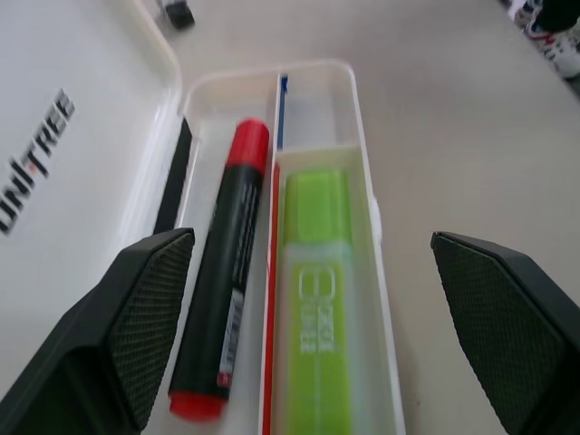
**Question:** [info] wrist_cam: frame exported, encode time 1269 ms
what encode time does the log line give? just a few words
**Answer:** 1269 ms

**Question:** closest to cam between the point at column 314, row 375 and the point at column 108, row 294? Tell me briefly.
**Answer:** The point at column 108, row 294.

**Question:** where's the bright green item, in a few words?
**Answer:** in the white case, next to the marker

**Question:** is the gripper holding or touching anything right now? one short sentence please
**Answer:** the gripper isn't holding anything, its fingers are open.

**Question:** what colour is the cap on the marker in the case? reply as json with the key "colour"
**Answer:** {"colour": "red"}

